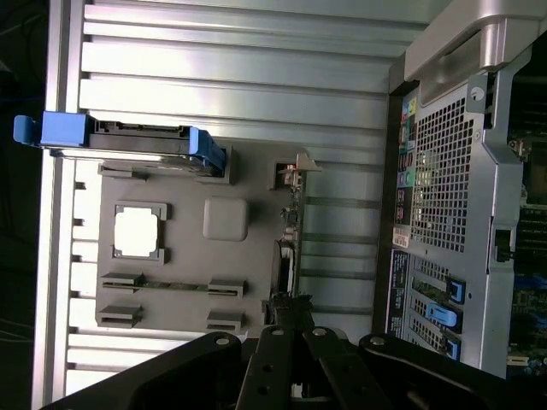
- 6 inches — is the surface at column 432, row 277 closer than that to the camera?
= no
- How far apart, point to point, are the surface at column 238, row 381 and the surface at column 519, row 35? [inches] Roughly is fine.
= 10
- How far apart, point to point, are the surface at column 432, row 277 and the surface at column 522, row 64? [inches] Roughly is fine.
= 7
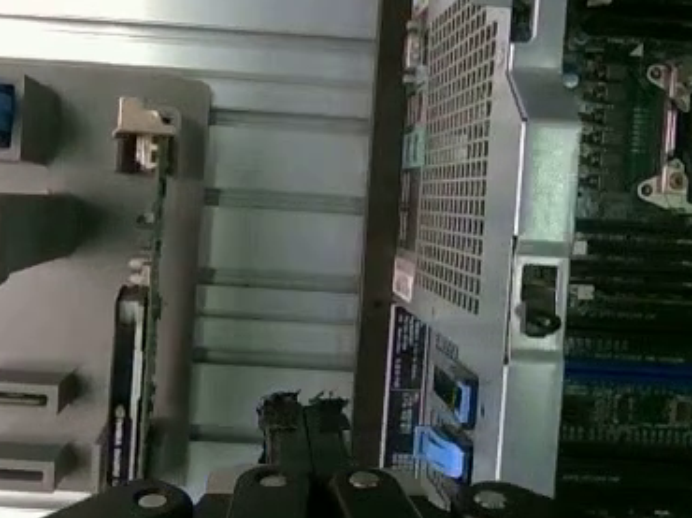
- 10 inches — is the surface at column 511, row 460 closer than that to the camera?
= yes
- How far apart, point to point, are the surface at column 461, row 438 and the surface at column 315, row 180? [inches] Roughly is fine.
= 7
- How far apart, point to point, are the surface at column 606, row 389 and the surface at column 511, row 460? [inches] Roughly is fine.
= 7
